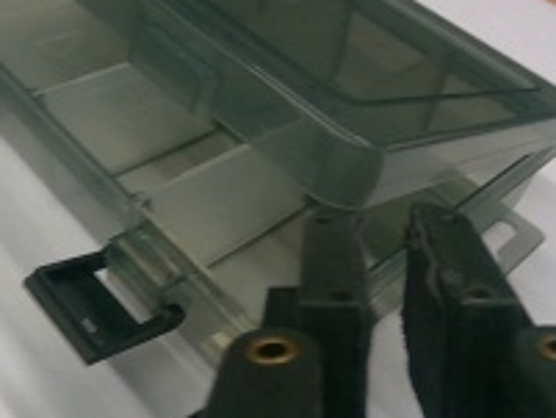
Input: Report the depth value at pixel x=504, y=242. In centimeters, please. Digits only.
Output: 16.6
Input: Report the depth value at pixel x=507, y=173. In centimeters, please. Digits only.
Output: 16.8
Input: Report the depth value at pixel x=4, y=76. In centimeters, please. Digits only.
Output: 17.0
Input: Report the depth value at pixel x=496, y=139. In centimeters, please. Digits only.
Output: 15.8
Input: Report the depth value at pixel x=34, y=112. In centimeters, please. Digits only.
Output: 16.3
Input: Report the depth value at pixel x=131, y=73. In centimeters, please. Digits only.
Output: 18.1
